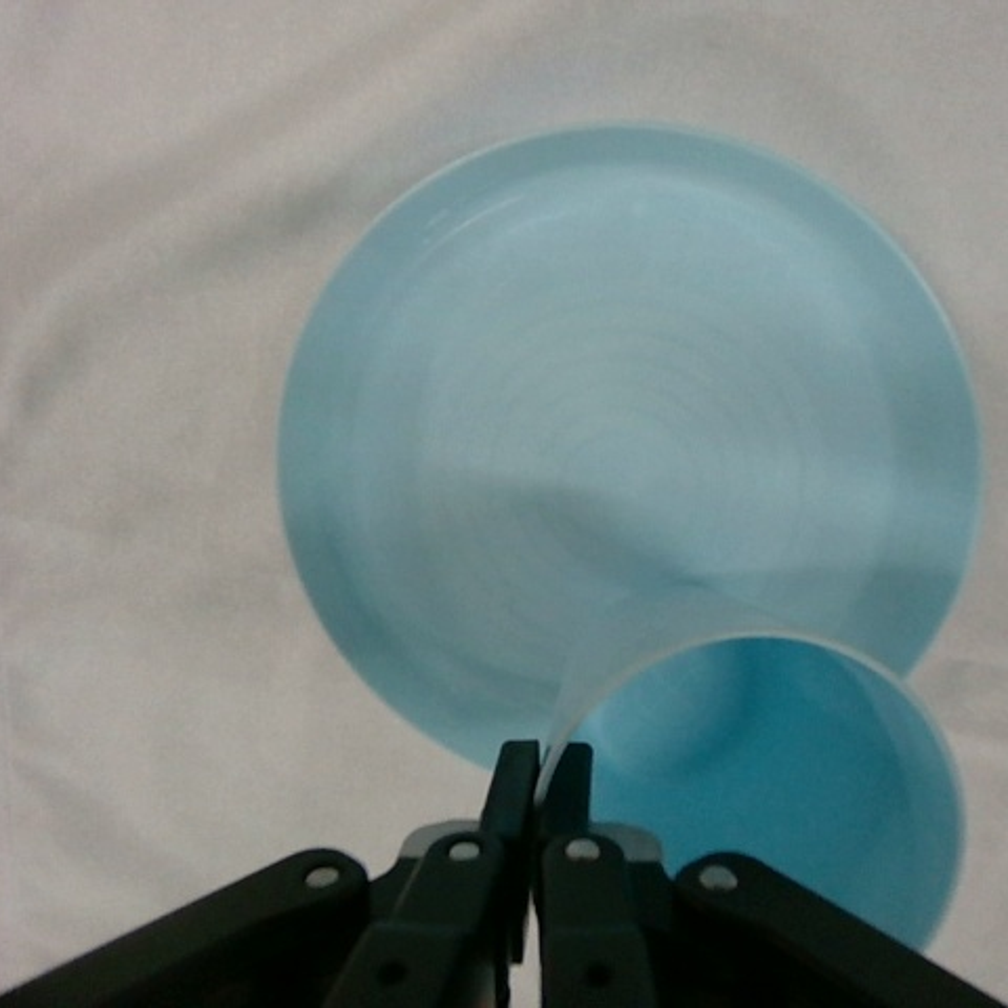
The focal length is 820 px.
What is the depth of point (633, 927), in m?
0.094
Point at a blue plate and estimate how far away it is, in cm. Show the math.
Pixel: (622, 362)
Opposite edges: (282, 500), (957, 353)
Span in pixels = √((957 − 282)² + (500 − 353)²) = 691 px
Real span ≈ 18.4 cm
Distance from the camera = focal length × real span ÷ span in pixels = 820 × 18.4 ÷ 691 = 21.8 cm
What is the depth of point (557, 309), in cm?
21.4
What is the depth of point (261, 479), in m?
0.243
